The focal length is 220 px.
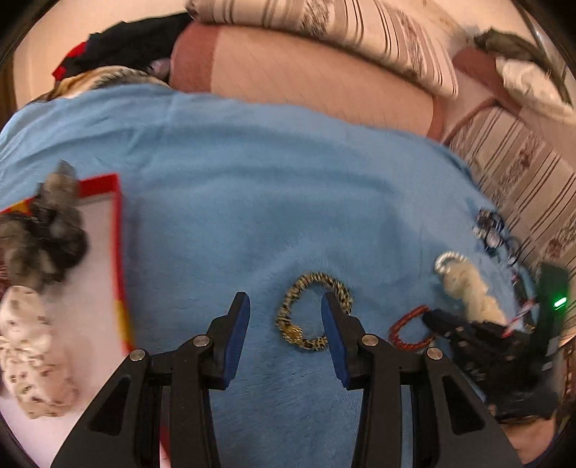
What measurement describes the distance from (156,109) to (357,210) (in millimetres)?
361

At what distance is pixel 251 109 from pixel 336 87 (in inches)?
8.88

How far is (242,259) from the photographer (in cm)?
17.1

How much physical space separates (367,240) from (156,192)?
221mm

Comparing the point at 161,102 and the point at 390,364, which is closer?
the point at 390,364

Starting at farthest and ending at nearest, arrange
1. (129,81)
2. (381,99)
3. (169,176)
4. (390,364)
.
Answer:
(381,99)
(129,81)
(169,176)
(390,364)

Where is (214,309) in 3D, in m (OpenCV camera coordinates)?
(-0.050, 0.047, 0.144)

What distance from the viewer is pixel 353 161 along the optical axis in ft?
0.989

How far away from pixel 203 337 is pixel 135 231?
0.440ft

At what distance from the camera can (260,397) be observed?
0.382 feet

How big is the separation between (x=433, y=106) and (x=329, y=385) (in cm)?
77.4

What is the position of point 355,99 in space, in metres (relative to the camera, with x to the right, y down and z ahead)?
(0.169, -0.348, 0.444)

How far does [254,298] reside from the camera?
0.513 feet

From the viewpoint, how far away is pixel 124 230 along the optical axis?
6.06 inches

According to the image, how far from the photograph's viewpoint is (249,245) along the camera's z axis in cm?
18.0

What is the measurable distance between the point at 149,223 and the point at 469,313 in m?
0.335

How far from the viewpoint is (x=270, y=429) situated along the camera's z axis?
103mm

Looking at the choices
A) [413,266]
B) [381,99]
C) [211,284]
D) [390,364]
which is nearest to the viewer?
[390,364]

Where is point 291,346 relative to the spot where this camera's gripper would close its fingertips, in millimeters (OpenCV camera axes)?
(4, 39, 13)

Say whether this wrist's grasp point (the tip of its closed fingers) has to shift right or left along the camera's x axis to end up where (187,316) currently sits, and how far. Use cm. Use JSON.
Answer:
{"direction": "left", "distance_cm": 6.8}

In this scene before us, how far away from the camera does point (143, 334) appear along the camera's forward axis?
4.61 inches

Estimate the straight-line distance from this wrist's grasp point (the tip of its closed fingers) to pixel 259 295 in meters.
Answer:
0.035

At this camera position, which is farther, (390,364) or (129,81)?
(129,81)

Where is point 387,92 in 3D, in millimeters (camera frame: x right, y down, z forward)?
(264, -390, 439)

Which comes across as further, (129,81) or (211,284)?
(129,81)

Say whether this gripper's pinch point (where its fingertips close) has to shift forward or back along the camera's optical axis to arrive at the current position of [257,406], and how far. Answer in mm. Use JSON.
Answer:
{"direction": "back", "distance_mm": 19}

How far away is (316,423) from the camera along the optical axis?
0.111 meters
